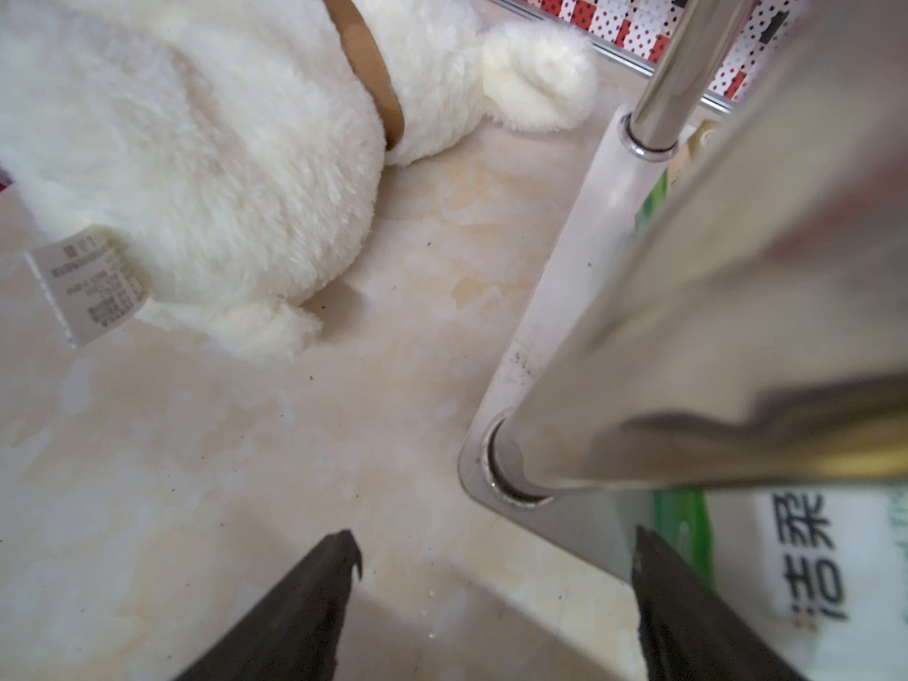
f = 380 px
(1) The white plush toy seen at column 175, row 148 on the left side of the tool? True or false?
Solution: true
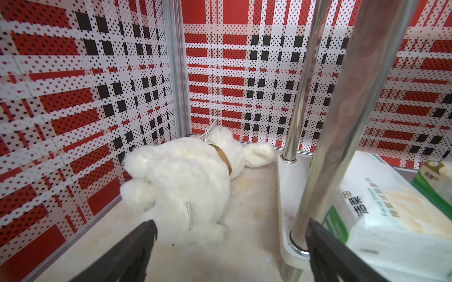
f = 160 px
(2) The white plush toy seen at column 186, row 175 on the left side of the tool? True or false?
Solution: true
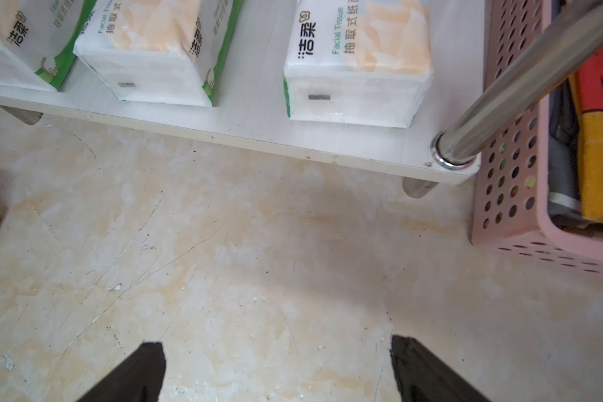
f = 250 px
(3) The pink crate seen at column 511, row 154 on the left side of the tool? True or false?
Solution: false
